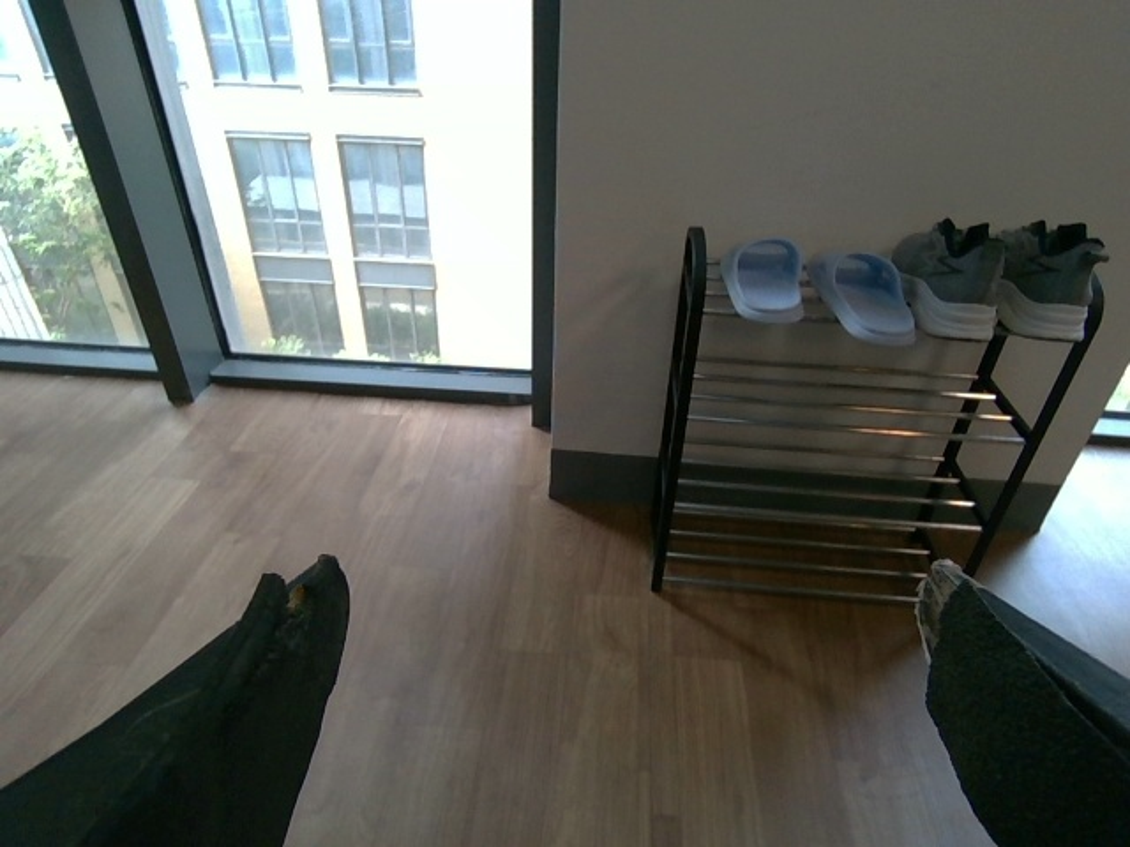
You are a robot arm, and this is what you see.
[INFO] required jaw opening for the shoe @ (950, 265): 11.9 centimetres.
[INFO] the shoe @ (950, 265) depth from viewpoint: 83.1 centimetres.
